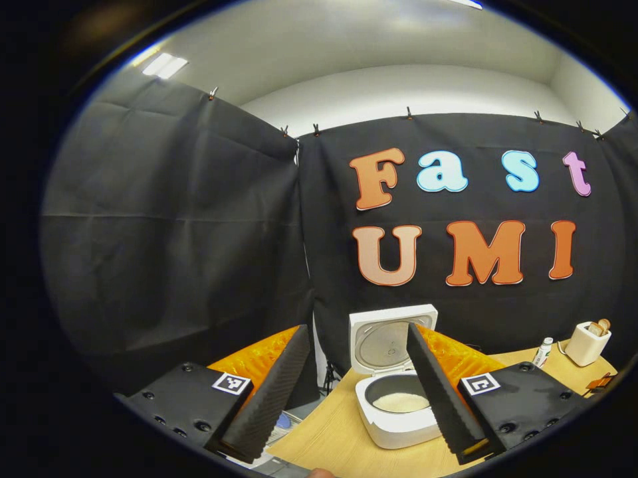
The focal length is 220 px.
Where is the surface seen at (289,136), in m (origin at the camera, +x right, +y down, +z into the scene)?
(-0.209, -0.712, 1.165)

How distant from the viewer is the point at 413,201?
87.2 centimetres

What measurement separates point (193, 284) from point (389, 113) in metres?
1.342

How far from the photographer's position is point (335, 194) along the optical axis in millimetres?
1120

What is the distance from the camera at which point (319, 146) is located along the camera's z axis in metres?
1.169

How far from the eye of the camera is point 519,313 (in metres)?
0.559

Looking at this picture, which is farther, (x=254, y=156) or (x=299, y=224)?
(x=299, y=224)

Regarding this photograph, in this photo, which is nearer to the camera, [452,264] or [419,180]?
[452,264]

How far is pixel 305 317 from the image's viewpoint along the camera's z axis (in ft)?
3.542

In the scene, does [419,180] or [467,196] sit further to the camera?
[419,180]

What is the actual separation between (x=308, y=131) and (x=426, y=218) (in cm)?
96.7

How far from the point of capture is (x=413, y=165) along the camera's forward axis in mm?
879

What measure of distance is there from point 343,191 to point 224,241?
25.79 inches

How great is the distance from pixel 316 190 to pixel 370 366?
1000 millimetres

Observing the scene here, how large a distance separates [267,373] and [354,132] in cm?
126.7

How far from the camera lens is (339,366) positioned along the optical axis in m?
1.085

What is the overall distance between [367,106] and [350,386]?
163.2 centimetres

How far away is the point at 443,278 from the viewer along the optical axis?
784 mm

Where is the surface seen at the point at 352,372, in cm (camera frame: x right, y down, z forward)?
(10.9, 62.6, 70.8)

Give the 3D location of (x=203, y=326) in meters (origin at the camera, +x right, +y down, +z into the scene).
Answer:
(-0.420, 0.338, 0.601)

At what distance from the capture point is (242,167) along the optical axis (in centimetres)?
85.3
